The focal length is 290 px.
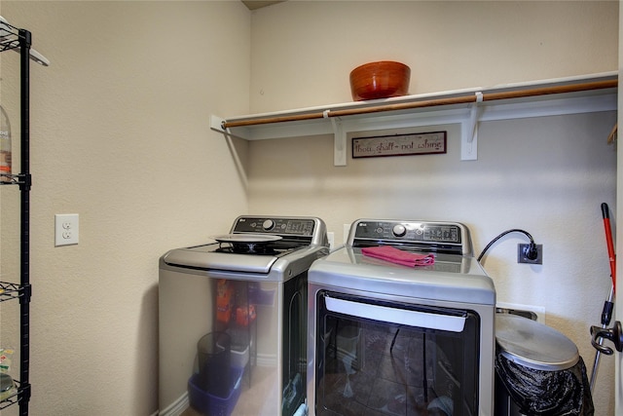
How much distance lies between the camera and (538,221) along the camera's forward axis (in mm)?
1407

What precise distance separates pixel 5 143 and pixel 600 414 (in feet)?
8.03

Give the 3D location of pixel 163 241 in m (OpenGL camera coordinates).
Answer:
(-0.72, -0.16, -1.38)

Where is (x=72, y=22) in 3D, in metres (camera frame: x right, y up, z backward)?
(-0.85, 0.66, -1.02)

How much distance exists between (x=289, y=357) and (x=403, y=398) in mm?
430

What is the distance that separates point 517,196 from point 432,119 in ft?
1.91

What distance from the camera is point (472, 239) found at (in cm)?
151

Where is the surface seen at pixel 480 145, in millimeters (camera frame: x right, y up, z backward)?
(892, 329, -1510)

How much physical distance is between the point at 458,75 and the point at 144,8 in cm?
158

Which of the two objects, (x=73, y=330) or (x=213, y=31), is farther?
(x=213, y=31)

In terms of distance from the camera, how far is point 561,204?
138cm

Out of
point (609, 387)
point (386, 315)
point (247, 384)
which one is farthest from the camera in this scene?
point (609, 387)

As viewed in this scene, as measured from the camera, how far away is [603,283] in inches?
51.6

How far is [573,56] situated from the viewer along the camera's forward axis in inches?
54.0

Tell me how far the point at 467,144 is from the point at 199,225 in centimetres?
153

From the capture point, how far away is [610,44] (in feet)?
4.32

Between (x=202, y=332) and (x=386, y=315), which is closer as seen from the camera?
(x=386, y=315)

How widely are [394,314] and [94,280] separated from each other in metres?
1.11

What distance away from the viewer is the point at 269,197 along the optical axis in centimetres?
200

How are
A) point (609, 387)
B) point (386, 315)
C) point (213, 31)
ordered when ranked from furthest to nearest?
point (213, 31) > point (609, 387) > point (386, 315)

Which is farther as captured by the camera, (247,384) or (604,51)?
(604,51)

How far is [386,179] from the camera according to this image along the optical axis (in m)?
1.71

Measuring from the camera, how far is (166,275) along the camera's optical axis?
1.23 metres
